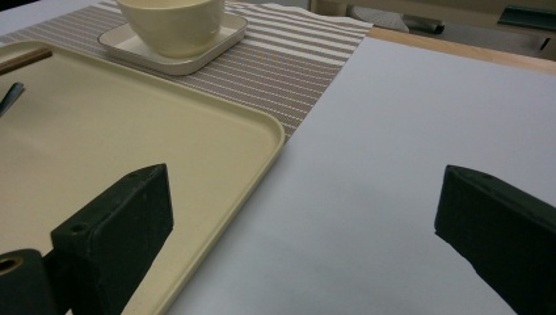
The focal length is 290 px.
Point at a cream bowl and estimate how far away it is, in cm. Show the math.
Location: (175, 24)
Edges: (133, 28), (219, 28)
Apparent size = 219 - 133 = 86 px
Physical size ~ 9.3 cm
Depth = focal length * physical size / apparent size = 290 * 9.3 / 86 = 31.4 cm
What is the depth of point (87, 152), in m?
0.231
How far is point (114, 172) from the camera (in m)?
0.216
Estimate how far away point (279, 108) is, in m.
0.276
